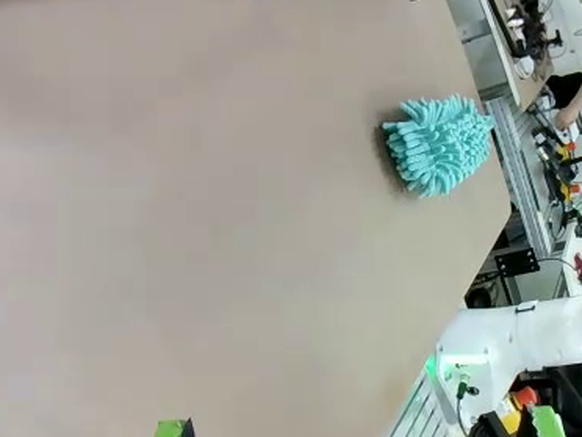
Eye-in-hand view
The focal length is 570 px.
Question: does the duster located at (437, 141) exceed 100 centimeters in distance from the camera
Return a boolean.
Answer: false

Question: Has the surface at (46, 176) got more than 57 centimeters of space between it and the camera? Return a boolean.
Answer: false

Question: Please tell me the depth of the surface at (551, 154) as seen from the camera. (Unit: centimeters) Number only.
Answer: 216.3

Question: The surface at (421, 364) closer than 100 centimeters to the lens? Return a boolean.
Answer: true

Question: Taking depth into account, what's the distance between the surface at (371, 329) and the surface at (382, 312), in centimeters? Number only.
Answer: 3.0

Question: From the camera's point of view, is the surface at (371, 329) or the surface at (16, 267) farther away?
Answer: surface at (371, 329)

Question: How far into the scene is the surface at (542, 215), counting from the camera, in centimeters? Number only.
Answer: 193.9

